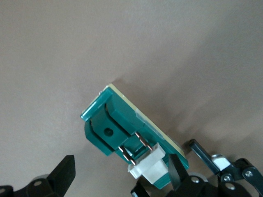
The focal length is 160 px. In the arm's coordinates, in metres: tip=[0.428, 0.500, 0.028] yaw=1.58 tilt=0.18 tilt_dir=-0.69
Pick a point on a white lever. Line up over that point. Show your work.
White lever: pixel (152, 166)
Where the gripper would land: (122, 156)
Gap right in the picture: about 0.031 m
Gap up in the picture: about 0.002 m
Picture right, in the arm's axes = (cos(yaw), sin(yaw)) = (cos(1.58), sin(1.58)) = (-0.009, 1.000)
Picture up, in the arm's axes = (-sin(yaw), cos(yaw)) = (-1.000, -0.009)
Move = gap right * picture right + gap up * picture up = 0.031 * (-0.009, 1.000) + 0.002 * (-1.000, -0.009) = (-0.002, 0.031) m
Target = tip + move = (0.428, 0.500) + (-0.002, 0.031) = (0.426, 0.531) m
Length of the move = sqrt((-0.002)^2 + 0.031^2) = 0.031 m
Lined up already (within 0.02 m)? 0.031 >= 0.02, so no
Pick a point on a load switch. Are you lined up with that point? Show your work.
Load switch: pixel (111, 123)
Where the gripper would land: (122, 156)
Gap right in the picture: about -0.005 m
Gap up in the picture: about 0.045 m
Picture right, in the arm's axes = (cos(yaw), sin(yaw)) = (cos(1.58), sin(1.58)) = (-0.009, 1.000)
Picture up, in the arm's axes = (-sin(yaw), cos(yaw)) = (-1.000, -0.009)
Move = gap right * picture right + gap up * picture up = -0.005 * (-0.009, 1.000) + 0.045 * (-1.000, -0.009) = (-0.045, -0.005) m
Target = tip + move = (0.428, 0.500) + (-0.045, -0.005) = (0.383, 0.495) m
Length of the move = sqrt((-0.045)^2 + (-0.005)^2) = 0.045 m
Lined up (within 0.02 m)? 0.045 >= 0.02, so no
